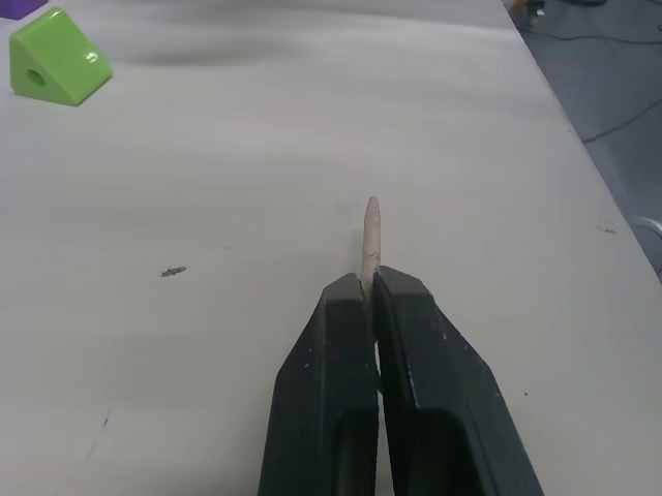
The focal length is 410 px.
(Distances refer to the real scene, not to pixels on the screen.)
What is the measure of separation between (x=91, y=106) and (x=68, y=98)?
1.0cm

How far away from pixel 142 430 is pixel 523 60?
267 millimetres

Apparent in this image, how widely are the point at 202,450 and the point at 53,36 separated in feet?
0.586

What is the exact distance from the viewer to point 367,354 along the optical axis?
0.215ft

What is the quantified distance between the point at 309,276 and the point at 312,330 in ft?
0.194

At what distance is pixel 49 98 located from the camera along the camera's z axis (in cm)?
18.2

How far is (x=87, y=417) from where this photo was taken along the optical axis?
0.102 metres

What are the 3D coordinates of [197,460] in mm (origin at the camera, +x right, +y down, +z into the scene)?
(-32, 52, 97)

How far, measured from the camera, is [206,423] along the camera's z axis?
102 mm

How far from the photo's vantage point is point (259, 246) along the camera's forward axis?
14.0 centimetres

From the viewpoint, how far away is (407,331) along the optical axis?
0.224 ft

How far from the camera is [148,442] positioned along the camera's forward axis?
0.324 ft

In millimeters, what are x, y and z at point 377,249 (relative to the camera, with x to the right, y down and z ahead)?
(14, 1, 124)

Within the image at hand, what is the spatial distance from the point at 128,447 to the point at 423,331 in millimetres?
79

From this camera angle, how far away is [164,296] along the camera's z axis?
4.94 inches

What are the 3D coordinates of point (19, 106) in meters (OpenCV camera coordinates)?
(-0.142, -0.063, 0.184)

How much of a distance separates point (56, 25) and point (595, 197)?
0.237 meters

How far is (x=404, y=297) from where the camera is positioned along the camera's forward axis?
3.03 inches
